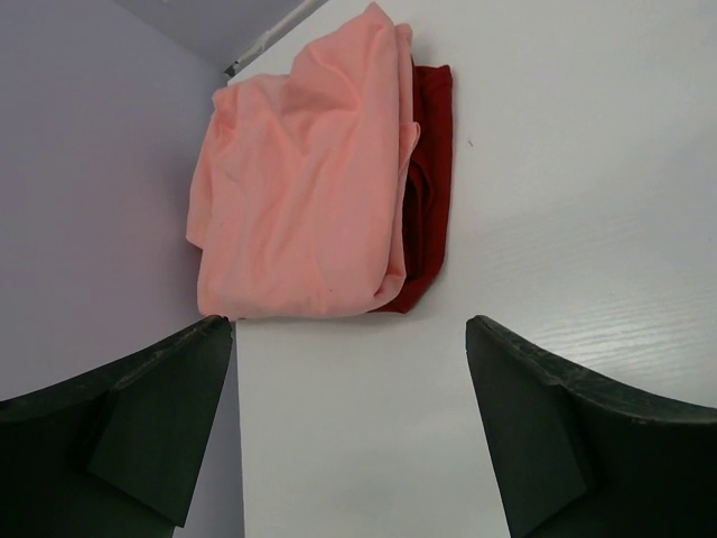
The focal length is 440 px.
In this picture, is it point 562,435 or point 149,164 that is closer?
point 562,435

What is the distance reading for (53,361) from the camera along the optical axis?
34.6cm

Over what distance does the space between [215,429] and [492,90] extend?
0.400 metres

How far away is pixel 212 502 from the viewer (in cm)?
41.3

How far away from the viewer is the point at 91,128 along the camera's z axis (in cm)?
42.7

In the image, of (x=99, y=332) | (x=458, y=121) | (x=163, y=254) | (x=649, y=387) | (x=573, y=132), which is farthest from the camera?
(x=163, y=254)

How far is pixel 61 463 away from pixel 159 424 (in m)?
0.033

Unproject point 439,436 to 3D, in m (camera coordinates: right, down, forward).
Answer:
(0.054, 0.112, 0.303)

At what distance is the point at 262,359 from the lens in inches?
16.68

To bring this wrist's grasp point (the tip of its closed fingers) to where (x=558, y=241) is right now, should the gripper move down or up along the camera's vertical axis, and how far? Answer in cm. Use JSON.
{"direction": "up", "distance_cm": 3.8}

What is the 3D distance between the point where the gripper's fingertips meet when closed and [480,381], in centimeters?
4.8

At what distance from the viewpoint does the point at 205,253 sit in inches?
17.00

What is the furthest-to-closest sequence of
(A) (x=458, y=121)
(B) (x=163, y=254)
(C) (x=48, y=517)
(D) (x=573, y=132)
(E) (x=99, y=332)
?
1. (B) (x=163, y=254)
2. (E) (x=99, y=332)
3. (A) (x=458, y=121)
4. (D) (x=573, y=132)
5. (C) (x=48, y=517)

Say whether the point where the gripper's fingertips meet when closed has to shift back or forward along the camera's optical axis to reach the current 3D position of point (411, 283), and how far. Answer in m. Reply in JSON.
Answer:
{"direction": "forward", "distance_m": 0.169}

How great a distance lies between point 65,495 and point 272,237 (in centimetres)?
30.6

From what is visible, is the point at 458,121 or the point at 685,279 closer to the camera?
the point at 685,279

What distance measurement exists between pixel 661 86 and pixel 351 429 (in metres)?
0.315

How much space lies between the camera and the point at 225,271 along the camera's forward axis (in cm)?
40.3

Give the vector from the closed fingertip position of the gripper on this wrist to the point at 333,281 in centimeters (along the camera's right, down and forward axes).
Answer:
(-1.4, -1.2, 16.1)

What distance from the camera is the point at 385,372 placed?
1.110 ft

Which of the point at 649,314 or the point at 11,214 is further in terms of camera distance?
the point at 11,214

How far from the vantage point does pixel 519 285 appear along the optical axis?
290 mm

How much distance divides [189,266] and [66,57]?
23.4cm

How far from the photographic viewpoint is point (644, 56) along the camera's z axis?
0.271 meters

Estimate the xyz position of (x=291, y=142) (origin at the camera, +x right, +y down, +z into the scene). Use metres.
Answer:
(-0.062, -0.117, 0.388)

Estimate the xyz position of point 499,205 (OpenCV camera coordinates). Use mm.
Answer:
(97, -49, 310)

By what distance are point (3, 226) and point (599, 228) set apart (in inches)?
17.25
